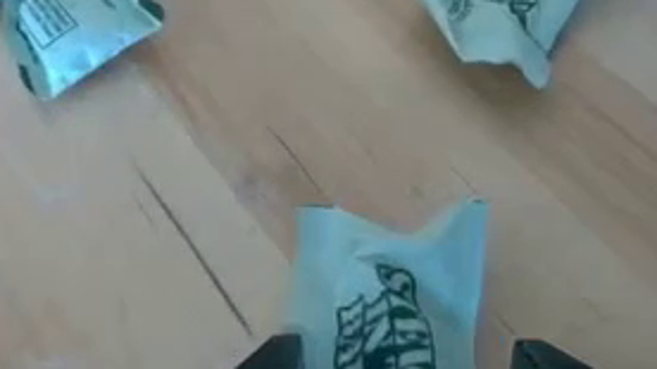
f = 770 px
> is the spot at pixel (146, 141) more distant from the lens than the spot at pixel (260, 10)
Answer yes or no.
No
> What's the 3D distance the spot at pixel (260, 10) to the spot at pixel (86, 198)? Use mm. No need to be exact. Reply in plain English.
The vector from the spot at pixel (260, 10) to the spot at pixel (86, 198) has a length of 53 millimetres.
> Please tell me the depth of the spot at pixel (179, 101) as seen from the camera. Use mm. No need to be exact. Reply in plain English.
The estimated depth of the spot at pixel (179, 101) from the camera is 141 millimetres.
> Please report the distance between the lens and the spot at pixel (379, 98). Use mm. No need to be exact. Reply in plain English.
In this image, the depth of the spot at pixel (379, 98) is roughly 142 millimetres.
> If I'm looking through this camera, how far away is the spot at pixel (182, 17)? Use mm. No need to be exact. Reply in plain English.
The z-distance from the camera to the spot at pixel (182, 17) is 154 millimetres.
